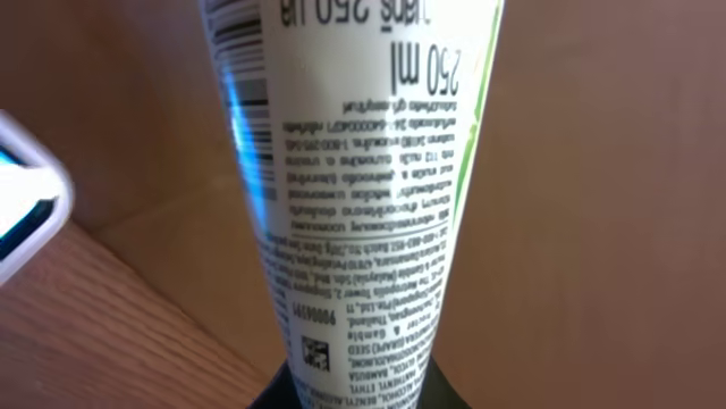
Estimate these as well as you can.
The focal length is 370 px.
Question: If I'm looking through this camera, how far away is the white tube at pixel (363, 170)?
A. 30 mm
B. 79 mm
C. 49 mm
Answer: C.

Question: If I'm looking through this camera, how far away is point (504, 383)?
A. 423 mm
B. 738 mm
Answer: A.

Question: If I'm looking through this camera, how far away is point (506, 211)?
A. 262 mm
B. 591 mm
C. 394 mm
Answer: A.

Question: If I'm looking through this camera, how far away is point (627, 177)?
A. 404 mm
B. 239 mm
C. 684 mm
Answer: B.

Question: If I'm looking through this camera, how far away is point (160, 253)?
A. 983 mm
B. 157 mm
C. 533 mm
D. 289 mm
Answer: D.

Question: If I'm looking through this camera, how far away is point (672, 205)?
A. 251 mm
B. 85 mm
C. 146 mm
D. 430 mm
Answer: A.

